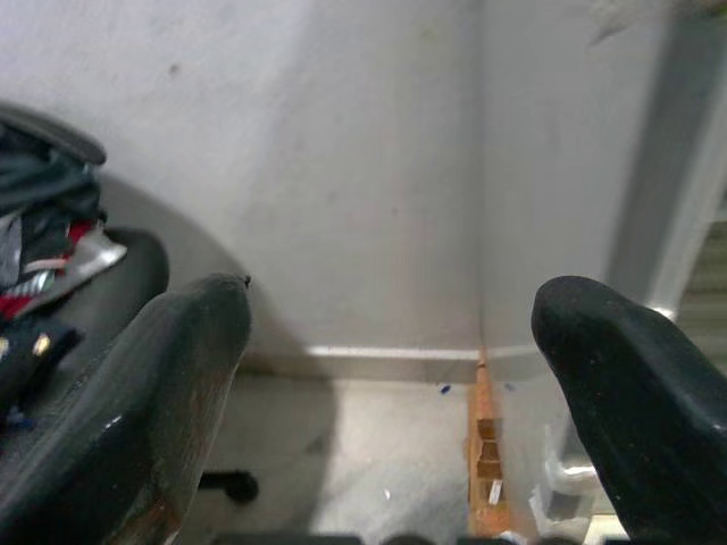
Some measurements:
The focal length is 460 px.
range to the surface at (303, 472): 871 mm
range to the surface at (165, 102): 666 mm
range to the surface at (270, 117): 657 mm
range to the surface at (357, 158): 677 mm
